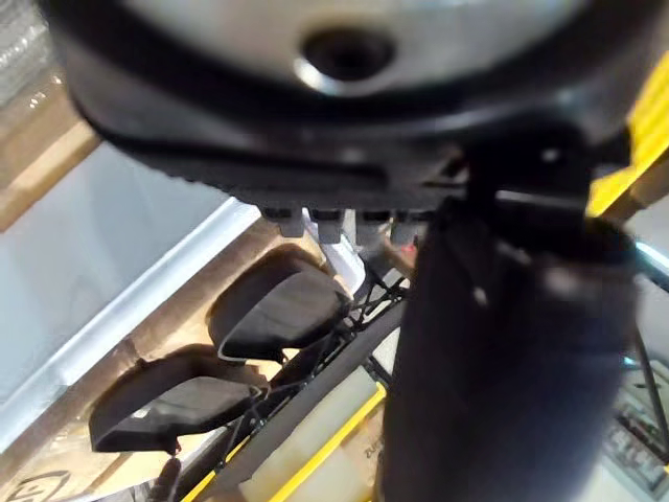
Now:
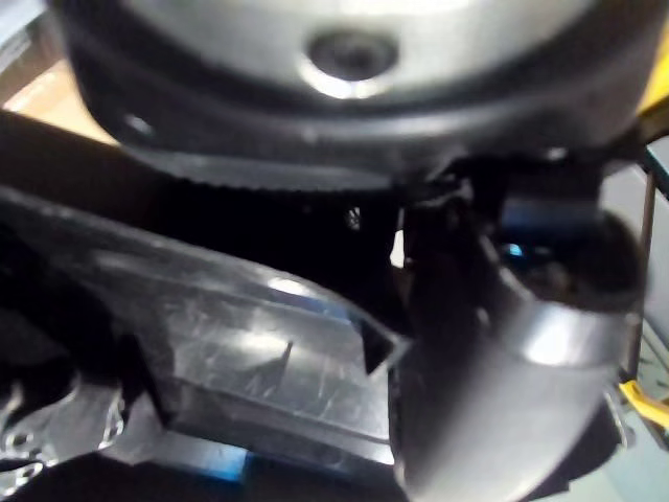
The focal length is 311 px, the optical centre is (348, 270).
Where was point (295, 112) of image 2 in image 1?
moved
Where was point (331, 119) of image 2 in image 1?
moved
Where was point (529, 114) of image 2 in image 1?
on the gripper
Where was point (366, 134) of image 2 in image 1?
moved
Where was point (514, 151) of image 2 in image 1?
on the gripper
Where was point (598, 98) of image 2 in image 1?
on the gripper
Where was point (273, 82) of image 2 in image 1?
moved
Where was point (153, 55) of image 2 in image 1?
on the gripper
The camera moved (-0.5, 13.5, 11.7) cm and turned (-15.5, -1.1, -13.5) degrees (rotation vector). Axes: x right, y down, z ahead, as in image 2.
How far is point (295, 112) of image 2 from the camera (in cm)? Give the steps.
Same point in image 1: it moved, so can't triangulate
Depth by eye ~ 4.3 cm
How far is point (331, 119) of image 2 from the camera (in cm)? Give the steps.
Same point in image 1: it moved, so can't triangulate
Depth by eye ~ 4.4 cm
